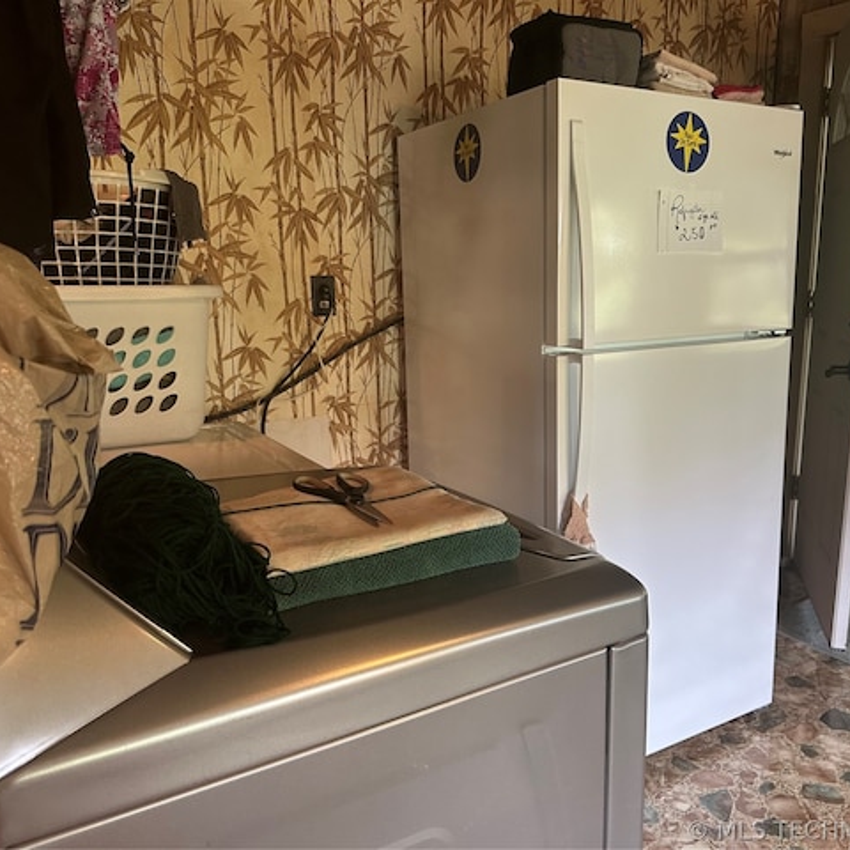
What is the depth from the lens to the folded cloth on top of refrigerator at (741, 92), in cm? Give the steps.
Opposite edges: (712, 92), (764, 95)
Real size across the line of sight ~ 12.8 cm
Size in the image = sqrt((764 - 712)**2 + (95 - 92)**2) = 52 px
Focal length ~ 800 px
Distance from the camera = focal length * real size / size in the image = 800 * 12.8 / 52 = 196.9 cm
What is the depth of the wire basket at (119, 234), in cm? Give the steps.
Opposite edges: (41, 263), (177, 263)
Real size across the line of sight ~ 23.1 cm
Size in the image = 177 - 41 = 136 px
Distance from the camera = focal length * real size / size in the image = 800 * 23.1 / 136 = 135.9 cm
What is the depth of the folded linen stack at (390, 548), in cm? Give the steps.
Opposite edges: (271, 578), (514, 525)
Real size across the line of sight ~ 27.5 cm
Size in the image = sqrt((514 - 271)**2 + (578 - 525)**2) = 249 px
Distance from the camera = focal length * real size / size in the image = 800 * 27.5 / 249 = 88.4 cm
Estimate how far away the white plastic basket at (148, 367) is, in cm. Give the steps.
Opposite edges: (57, 292), (221, 293)
Real size across the line of sight ~ 28.9 cm
Size in the image = sqrt((221 - 57)**2 + (293 - 292)**2) = 164 px
Distance from the camera = focal length * real size / size in the image = 800 * 28.9 / 164 = 141.0 cm
